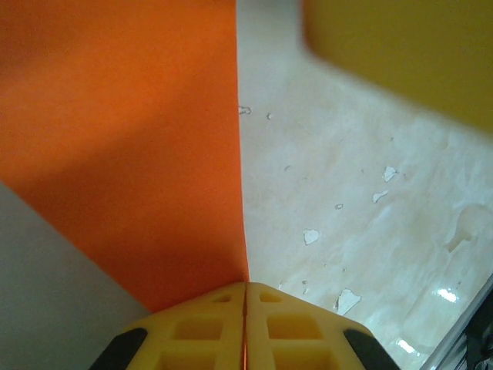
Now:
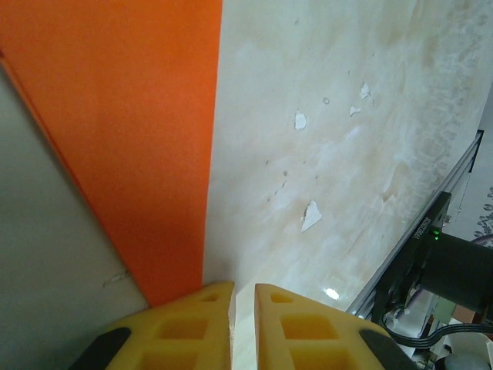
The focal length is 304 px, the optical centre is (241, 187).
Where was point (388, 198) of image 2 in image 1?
[457, 245]
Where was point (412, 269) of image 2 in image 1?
out of view
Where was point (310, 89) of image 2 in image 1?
[316, 208]
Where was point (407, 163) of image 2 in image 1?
[479, 202]
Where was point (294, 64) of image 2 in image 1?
[292, 198]
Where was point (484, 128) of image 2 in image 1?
out of view
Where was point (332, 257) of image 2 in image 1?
[385, 325]
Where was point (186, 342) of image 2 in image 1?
on the gripper
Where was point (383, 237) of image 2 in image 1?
[460, 282]
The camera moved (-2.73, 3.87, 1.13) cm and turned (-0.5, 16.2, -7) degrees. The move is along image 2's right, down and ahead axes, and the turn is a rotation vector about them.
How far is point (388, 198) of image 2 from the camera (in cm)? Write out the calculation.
Same point in image 1: (457, 245)
Lens distortion: small
With the camera's turn undone = (457, 245) rotated by (0.5, -16.2, 7) degrees = (340, 252)
Shift in y = 252 - 198 = 54 px
Pixels from centre = 252 - 187 = 65 px
Depth = (focal length * move down - pixels from centre * move ahead) / shift = (304 * 3.87 - 65 * 1.13) / 54 = (1176.48 - 73.45) / 54 = 1103.03 / 54 = 20.4 cm
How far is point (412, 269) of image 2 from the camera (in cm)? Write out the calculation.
Same point in image 1: out of view, so can't triangulate
Depth: about 29.4 cm
